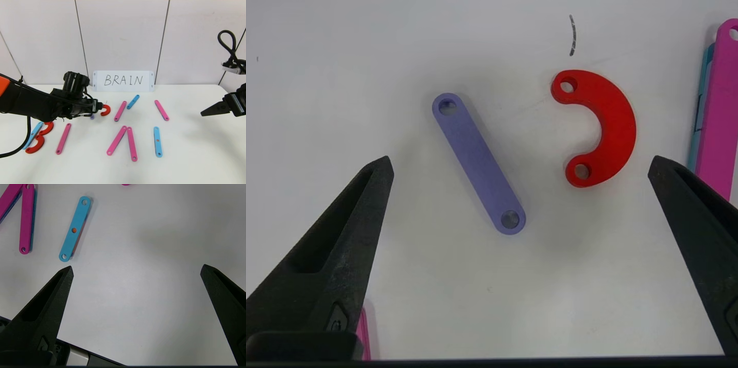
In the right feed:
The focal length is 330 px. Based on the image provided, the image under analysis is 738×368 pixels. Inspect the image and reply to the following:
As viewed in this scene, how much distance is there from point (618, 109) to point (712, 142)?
56mm

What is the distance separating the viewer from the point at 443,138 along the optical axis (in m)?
0.192

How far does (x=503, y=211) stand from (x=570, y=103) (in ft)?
0.250

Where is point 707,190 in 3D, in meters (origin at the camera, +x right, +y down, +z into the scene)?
(0.063, 0.002, 0.095)

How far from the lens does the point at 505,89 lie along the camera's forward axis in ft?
0.645

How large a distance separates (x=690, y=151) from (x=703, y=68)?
54 mm

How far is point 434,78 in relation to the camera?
196 millimetres

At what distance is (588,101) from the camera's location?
0.623 feet

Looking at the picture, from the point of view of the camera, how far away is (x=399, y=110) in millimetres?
193

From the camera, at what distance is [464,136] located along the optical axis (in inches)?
7.25

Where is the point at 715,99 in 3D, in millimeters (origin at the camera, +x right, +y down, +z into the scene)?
(130, -49, 187)

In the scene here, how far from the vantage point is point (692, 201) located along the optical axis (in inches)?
3.62

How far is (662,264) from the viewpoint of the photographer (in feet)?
0.630

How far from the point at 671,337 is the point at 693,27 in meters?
0.191

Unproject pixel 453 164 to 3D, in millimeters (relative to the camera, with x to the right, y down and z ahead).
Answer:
(-22, -11, 191)

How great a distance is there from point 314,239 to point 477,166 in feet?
0.356

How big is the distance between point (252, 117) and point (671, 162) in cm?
21.8

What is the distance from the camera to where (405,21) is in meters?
0.200
